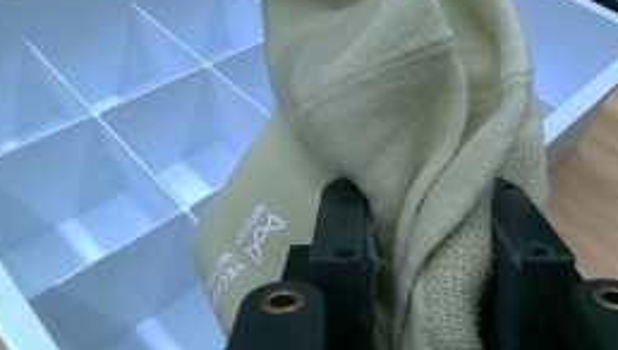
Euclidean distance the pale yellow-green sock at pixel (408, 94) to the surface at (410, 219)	2.1 centimetres
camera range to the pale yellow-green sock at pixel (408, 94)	8.5 centimetres
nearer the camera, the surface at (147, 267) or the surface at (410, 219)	the surface at (410, 219)
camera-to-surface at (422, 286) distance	7.9 centimetres
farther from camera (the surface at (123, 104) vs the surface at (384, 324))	the surface at (123, 104)
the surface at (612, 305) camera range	6.2 centimetres
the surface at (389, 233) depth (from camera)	9.0 centimetres
